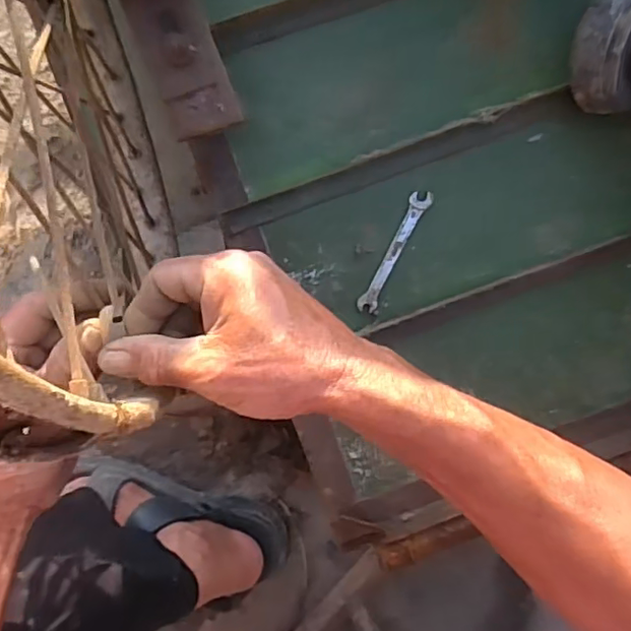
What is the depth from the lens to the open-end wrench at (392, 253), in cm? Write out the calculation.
Edge pixels: (426, 190), (364, 312)
Real size across the view ~ 10.5 cm
Apparent size = sqrt((426 - 364)**2 + (312 - 190)**2) = 137 px
Focal length ~ 580 px
Distance from the camera = focal length * real size / apparent size = 580 * 10.5 / 137 = 44.5 cm
